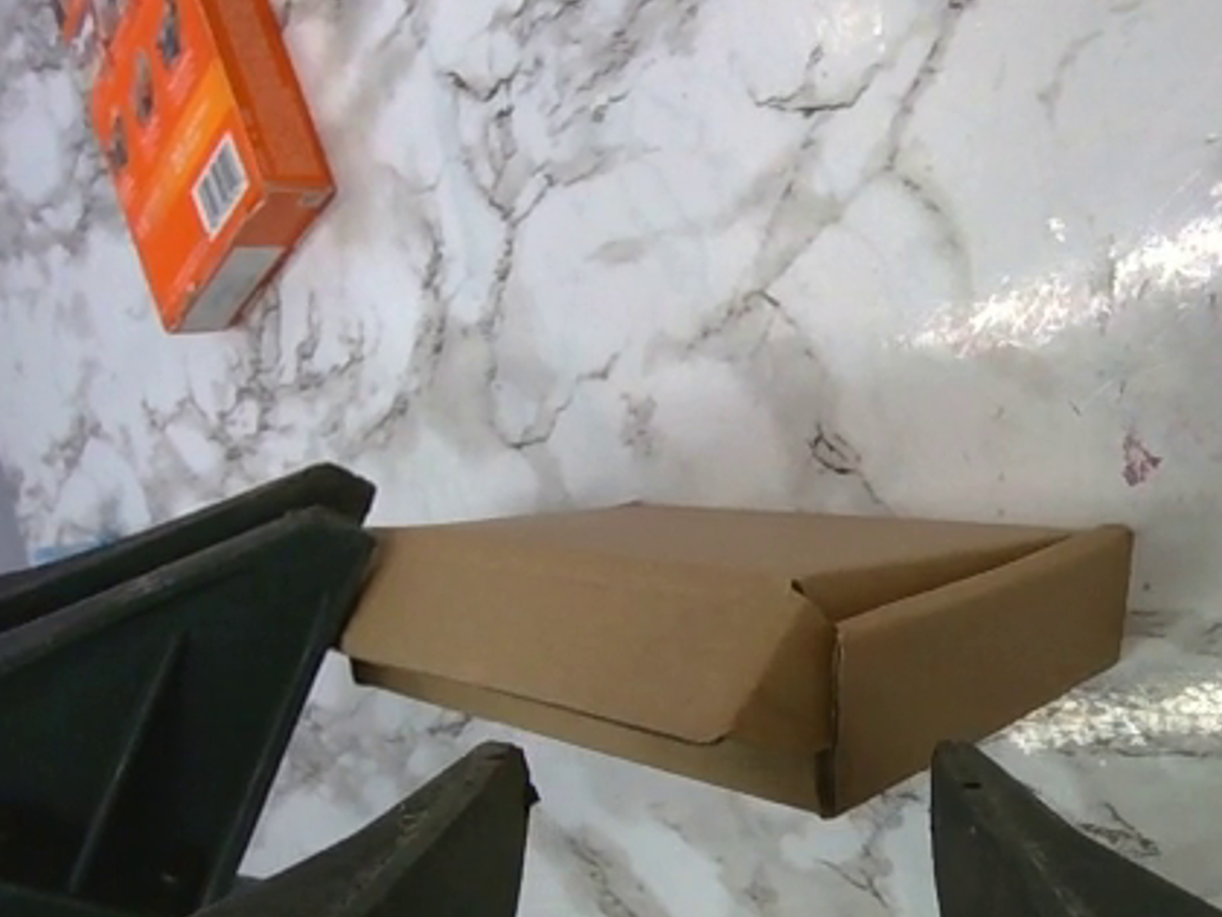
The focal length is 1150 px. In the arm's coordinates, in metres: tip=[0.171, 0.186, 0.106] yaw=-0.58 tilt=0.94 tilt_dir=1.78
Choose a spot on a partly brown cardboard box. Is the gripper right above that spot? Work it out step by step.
Partly brown cardboard box: at (784, 659)
Going straight down, the gripper lands at: (745, 767)
Error right in the image ≈ 0.009 m
Error up in the image ≈ 0.018 m
Image right, in the arm's axes = (cos(yaw), sin(yaw)) = (cos(-0.58), sin(-0.58)) = (0.836, -0.548)
Image up, in the arm's axes = (-sin(yaw), cos(yaw)) = (0.548, 0.836)
Move = error right × image right + error up × image up = 0.009 × (0.836, -0.548) + 0.018 × (0.548, 0.836) = (0.017, 0.010) m
New position = tip + move = (0.171, 0.186) + (0.017, 0.010) = (0.188, 0.196) m
Length of the move = √(0.017² + 0.010²) = 0.01972 m
Lined up (within 0.02 m)? 0.01972 < 0.02, so yes
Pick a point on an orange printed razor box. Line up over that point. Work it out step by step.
Orange printed razor box: at (208, 138)
Going straight down, the gripper lands at: (745, 767)
Error right in the image ≈ -0.286 m
Error up in the image ≈ 0.113 m
Image right, in the arm's axes = (cos(yaw), sin(yaw)) = (cos(-0.58), sin(-0.58)) = (0.836, -0.548)
Image up, in the arm's axes = (-sin(yaw), cos(yaw)) = (0.548, 0.836)
Move = error right × image right + error up × image up = -0.286 × (0.836, -0.548) + 0.113 × (0.548, 0.836) = (-0.177, 0.251) m
New position = tip + move = (0.171, 0.186) + (-0.177, 0.251) = (-0.006, 0.437) m
Length of the move = √((-0.177)² + 0.251²) = 0.307 m
Lined up already (within 0.02 m)? 0.307 ≥ 0.02, so no
